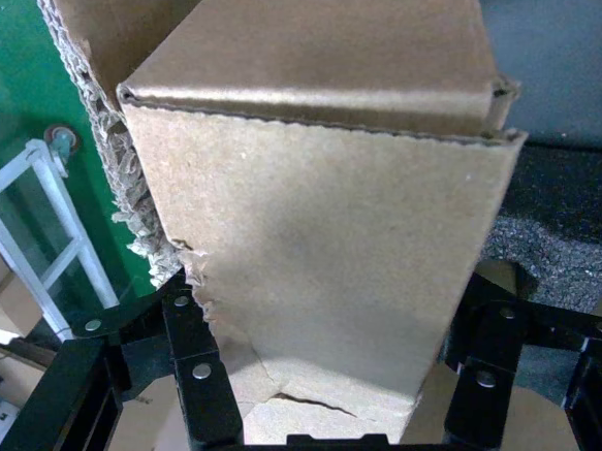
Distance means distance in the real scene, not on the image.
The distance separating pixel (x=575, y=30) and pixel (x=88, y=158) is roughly 107 centimeters.
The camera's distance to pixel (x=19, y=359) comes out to 121 centimeters.
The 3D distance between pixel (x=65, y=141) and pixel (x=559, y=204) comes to 102 centimeters.
